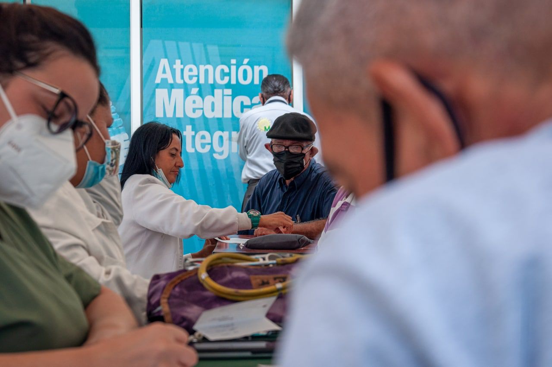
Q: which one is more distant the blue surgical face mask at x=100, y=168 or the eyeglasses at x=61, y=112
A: The blue surgical face mask.
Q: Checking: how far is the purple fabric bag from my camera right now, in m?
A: Roughly 1.44 m.
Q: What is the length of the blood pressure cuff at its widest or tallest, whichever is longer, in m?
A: Roughly 0.20 m.
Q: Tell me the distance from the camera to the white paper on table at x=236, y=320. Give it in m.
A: Roughly 1.37 m.
